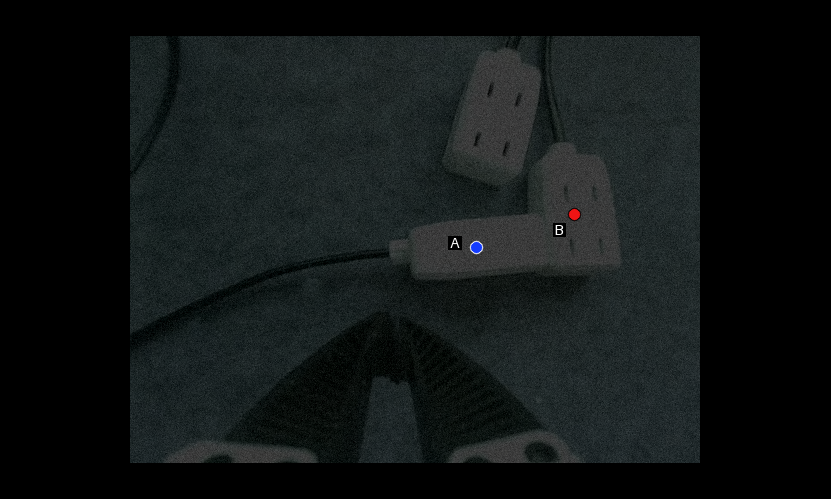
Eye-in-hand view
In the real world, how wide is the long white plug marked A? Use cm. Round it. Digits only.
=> 2
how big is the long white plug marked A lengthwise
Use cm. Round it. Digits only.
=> 6
